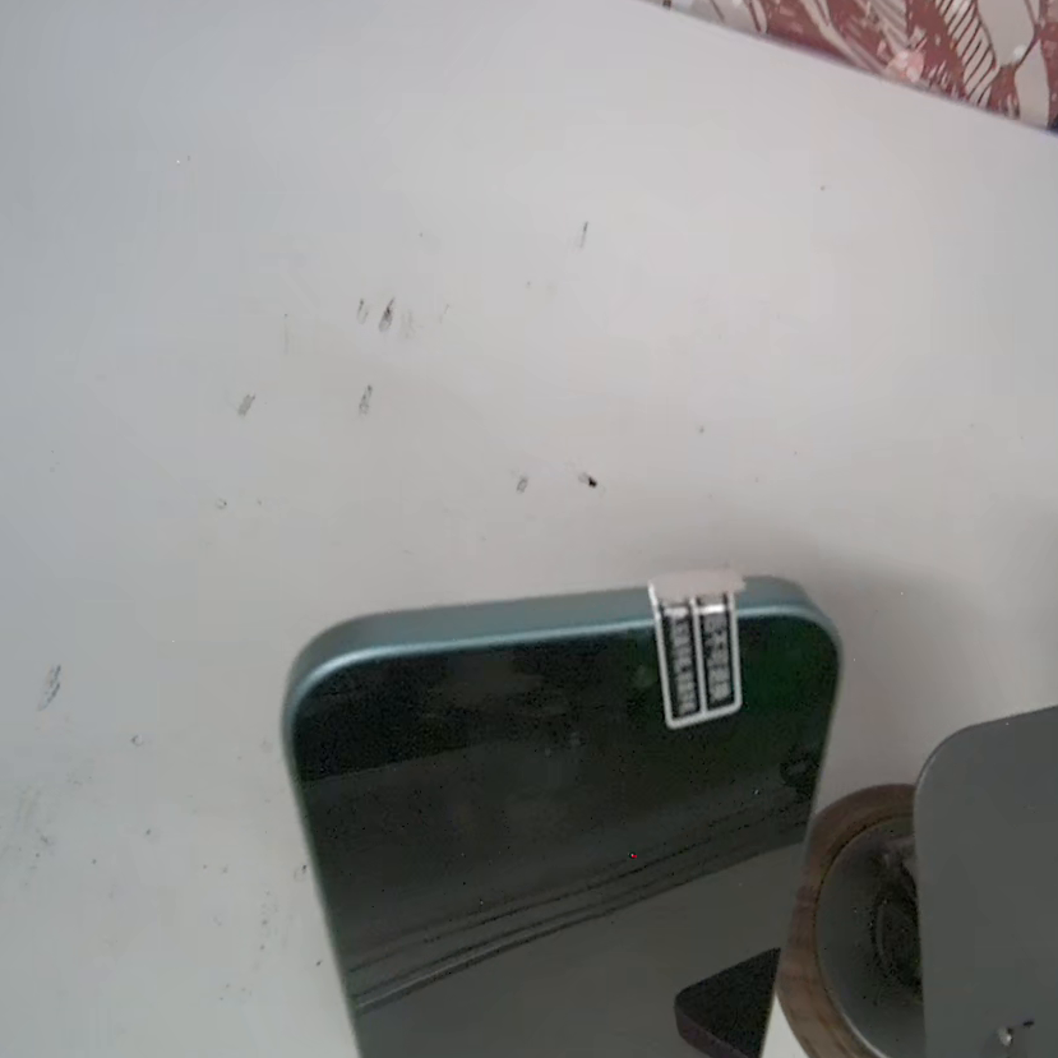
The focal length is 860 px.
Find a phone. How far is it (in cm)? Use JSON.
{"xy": [558, 763], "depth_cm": 11.2}
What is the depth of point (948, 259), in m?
0.383
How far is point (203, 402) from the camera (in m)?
0.298
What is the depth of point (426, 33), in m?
0.385
